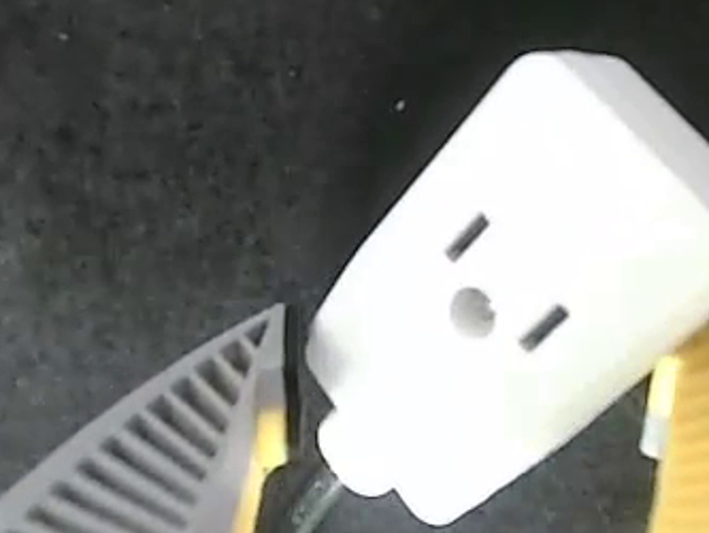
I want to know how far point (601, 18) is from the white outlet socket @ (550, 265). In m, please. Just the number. 0.030
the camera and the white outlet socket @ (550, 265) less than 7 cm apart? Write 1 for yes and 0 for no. 0
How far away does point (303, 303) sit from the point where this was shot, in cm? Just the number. 13.1
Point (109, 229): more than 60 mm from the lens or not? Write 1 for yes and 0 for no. 1
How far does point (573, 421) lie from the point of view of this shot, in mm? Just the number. 106
